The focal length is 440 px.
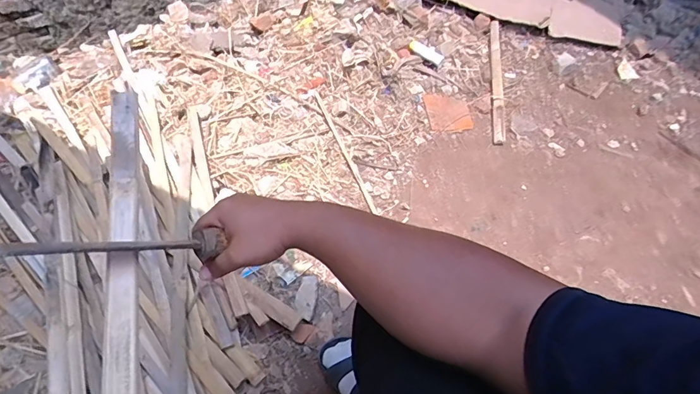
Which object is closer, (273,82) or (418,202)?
(418,202)

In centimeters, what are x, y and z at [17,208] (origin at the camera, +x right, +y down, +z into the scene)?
(-72.9, 2.6, 96.6)

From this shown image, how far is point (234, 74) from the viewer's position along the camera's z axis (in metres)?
1.288

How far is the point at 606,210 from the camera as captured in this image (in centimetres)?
108.1

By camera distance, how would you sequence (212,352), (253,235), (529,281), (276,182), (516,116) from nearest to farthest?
(529,281), (253,235), (212,352), (276,182), (516,116)

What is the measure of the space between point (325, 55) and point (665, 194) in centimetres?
100.7

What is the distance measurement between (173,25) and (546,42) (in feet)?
4.219

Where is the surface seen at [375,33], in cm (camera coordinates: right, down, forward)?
(8.4, -53.7, 144.4)

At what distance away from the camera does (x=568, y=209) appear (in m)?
1.075

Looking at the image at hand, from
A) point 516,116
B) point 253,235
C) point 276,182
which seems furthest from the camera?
point 516,116

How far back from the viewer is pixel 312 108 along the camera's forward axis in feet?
3.991

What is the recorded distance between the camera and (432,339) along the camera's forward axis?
1.249ft

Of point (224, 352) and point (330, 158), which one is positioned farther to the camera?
point (330, 158)

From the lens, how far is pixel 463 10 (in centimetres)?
158.4

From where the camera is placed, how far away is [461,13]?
1569mm

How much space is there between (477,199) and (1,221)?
1.081 m

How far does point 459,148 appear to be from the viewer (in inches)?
47.22

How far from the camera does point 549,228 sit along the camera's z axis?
1043 millimetres

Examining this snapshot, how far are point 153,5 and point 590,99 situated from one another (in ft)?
4.718

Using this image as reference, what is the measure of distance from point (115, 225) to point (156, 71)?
0.994 meters

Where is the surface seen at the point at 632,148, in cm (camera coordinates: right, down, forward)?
(82.1, -14.0, 127.9)

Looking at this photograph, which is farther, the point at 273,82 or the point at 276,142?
the point at 273,82

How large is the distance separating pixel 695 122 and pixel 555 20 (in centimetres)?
54.9
